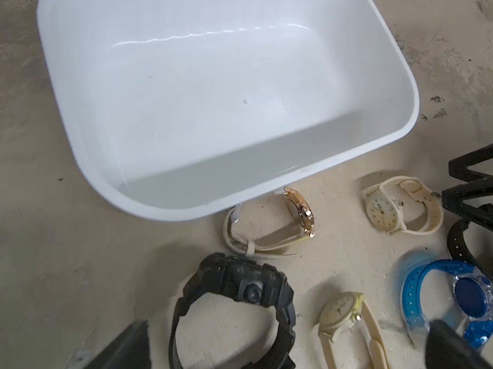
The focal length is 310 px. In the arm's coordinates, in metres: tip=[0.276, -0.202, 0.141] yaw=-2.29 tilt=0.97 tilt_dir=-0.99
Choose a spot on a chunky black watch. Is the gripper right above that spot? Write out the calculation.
Chunky black watch: at (235, 331)
Where the gripper would land: (219, 326)
Offset right in the picture: about 0.010 m
Offset up in the picture: about -0.003 m
Picture right, in the arm's axes = (cos(yaw), sin(yaw)) = (cos(-2.29), sin(-2.29)) = (-0.659, -0.752)
Picture up, in the arm's axes = (-sin(yaw), cos(yaw)) = (0.752, -0.659)
Move = offset right * picture right + offset up * picture up = 0.010 * (-0.659, -0.752) + (-0.003) * (0.752, -0.659) = (-0.009, -0.006) m
New position = tip + move = (0.276, -0.202) + (-0.009, -0.006) = (0.267, -0.208) m
Distance to move = sqrt((-0.009)^2 + (-0.006)^2) = 0.011 m
Lined up (within 0.02 m)? 0.011 < 0.02, so yes
